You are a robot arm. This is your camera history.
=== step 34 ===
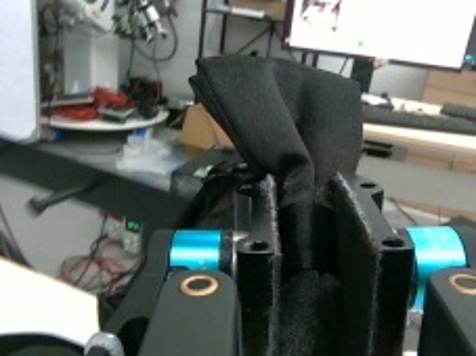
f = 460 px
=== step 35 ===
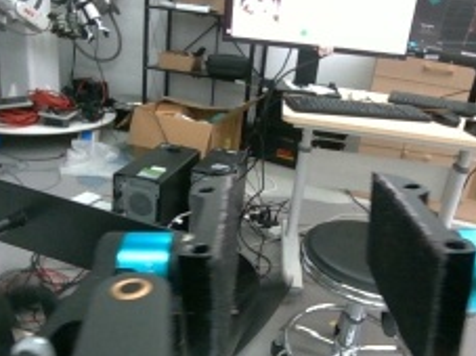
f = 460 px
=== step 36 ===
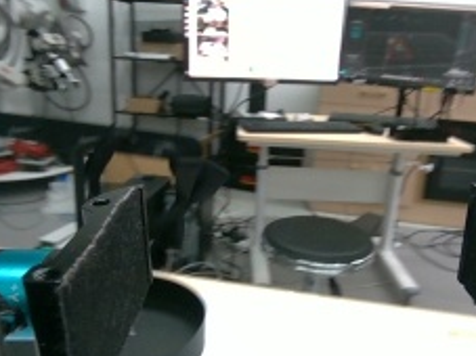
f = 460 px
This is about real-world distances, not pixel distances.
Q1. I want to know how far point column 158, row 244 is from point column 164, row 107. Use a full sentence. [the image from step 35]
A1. The straight-line distance between point column 158, row 244 and point column 164, row 107 is 2.75 m.

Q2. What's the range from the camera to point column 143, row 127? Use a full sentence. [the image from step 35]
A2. The range from the camera to point column 143, row 127 is 2.60 m.

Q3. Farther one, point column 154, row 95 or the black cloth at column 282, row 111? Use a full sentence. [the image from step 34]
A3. Between point column 154, row 95 and the black cloth at column 282, row 111, the greater distance from the camera belongs to point column 154, row 95.

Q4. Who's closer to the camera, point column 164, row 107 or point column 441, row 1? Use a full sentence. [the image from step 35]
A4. The nearer to the camera, of point column 164, row 107 and point column 441, row 1, is point column 441, row 1.

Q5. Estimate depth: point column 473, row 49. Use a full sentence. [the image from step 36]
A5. The distance from the camera to point column 473, row 49 is 1.69 m.

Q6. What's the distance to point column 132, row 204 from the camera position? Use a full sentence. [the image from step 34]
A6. Point column 132, row 204 has a depth from the camera of 0.24 m.

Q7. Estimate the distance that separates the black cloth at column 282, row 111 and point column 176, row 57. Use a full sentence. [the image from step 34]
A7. Measured point to point, the black cloth at column 282, row 111 and point column 176, row 57 are 3.38 m apart.

